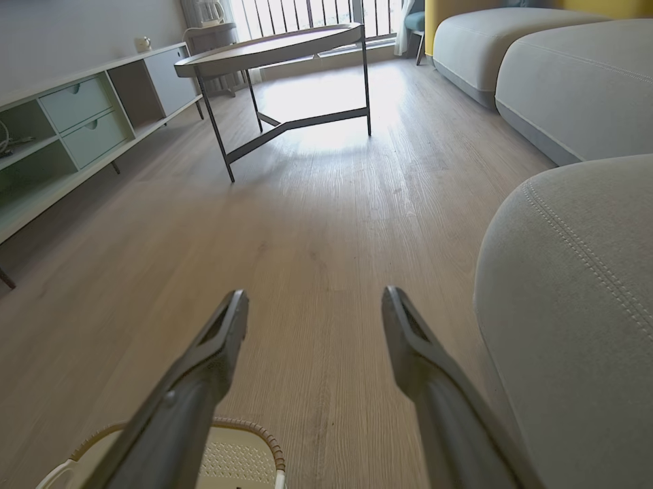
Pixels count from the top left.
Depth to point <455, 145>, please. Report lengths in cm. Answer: 129.4 cm
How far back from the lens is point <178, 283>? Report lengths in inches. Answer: 35.7 in
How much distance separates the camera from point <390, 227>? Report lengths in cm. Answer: 94.4 cm
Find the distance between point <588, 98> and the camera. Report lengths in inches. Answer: 31.9 in
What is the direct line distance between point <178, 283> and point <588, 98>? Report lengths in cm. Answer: 113.9 cm
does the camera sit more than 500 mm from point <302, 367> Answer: yes
